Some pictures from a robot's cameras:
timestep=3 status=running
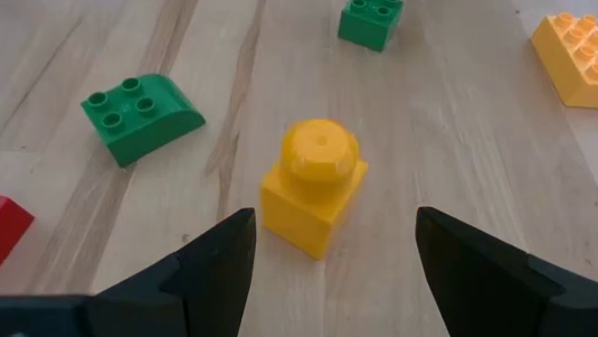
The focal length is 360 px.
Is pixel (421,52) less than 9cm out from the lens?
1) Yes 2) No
2)
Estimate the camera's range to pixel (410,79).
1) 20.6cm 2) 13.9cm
1)
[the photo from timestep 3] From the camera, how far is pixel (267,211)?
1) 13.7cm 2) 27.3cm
1)
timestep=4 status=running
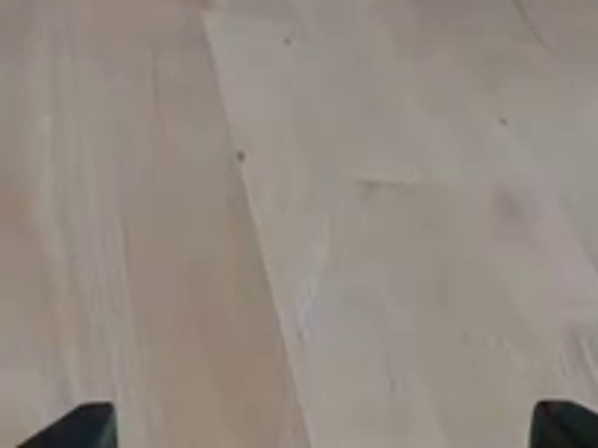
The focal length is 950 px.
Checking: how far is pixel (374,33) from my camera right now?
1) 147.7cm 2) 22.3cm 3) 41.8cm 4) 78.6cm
3)
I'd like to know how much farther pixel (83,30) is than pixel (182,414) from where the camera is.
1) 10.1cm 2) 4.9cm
1)
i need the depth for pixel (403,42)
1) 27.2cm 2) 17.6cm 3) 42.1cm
3)
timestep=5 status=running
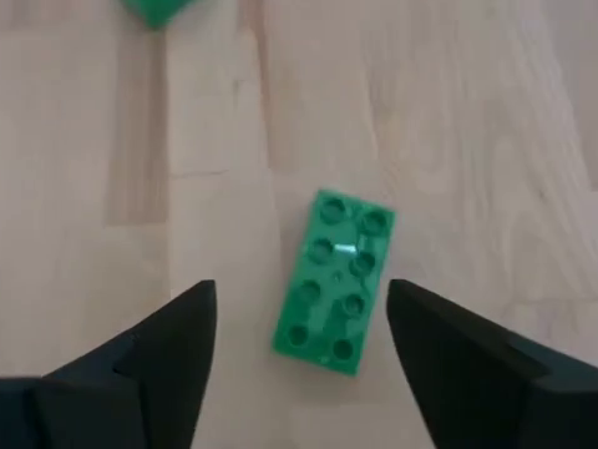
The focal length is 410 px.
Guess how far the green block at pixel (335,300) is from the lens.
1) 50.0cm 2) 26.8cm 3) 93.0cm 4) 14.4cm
4)
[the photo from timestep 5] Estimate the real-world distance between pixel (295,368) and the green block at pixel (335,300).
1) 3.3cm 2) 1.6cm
1)
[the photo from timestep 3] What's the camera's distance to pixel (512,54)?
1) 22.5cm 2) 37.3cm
1)
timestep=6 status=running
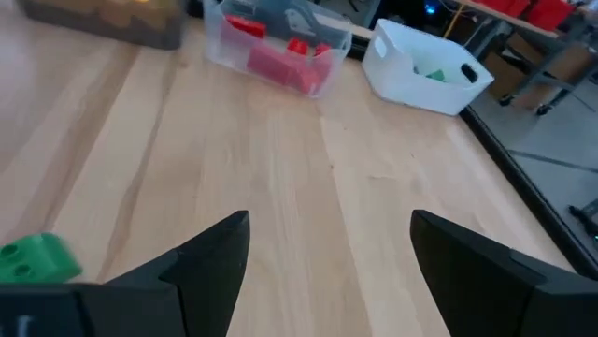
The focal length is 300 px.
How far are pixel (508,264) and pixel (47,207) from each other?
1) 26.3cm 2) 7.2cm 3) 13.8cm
1)
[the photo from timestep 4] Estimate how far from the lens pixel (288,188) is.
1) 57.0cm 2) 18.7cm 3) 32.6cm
3)
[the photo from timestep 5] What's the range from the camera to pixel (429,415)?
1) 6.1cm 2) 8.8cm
2)
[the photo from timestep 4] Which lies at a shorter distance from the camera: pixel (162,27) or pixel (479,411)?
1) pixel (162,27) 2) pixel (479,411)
2)
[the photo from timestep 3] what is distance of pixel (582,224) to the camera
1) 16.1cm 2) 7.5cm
1)
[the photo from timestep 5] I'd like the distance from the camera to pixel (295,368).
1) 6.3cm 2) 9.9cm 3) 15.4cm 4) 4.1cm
3)
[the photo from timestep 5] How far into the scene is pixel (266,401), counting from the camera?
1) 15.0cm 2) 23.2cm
1)
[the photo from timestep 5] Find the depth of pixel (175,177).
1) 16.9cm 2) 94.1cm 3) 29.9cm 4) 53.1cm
1)
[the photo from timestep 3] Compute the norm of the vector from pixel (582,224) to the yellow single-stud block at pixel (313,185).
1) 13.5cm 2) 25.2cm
1)
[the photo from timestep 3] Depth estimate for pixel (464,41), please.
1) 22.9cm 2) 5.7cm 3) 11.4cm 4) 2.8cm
1)
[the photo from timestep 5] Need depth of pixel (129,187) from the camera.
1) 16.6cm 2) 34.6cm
1)
